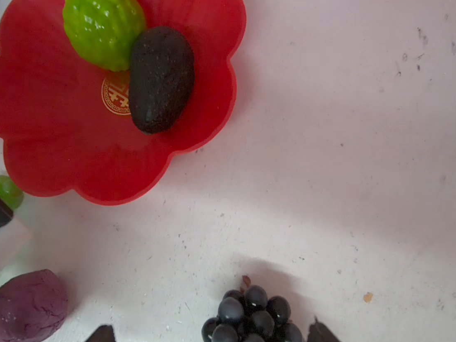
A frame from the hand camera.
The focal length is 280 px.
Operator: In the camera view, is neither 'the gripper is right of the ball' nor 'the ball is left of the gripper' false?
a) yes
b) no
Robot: a)
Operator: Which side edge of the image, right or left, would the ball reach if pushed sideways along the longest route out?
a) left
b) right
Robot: b)
